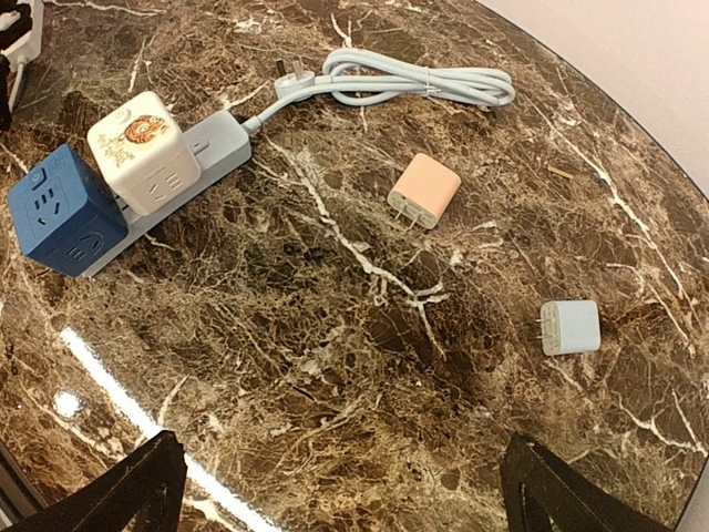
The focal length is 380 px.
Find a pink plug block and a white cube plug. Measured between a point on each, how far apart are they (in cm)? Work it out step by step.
Pink plug block: at (422, 194), depth ≈ 27.1 cm
White cube plug: at (569, 321), depth ≈ 25.2 cm
Difference in the image plane ≈ 14.9 cm
Depth difference = 27.1 − 25.2 = 1.9 cm
Distance = √(difference in the image plane² + depth difference²) = √(14.9² + 1.9²) = 15.0 cm
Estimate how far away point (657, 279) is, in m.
0.300
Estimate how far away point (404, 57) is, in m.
0.343
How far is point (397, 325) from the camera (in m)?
0.270
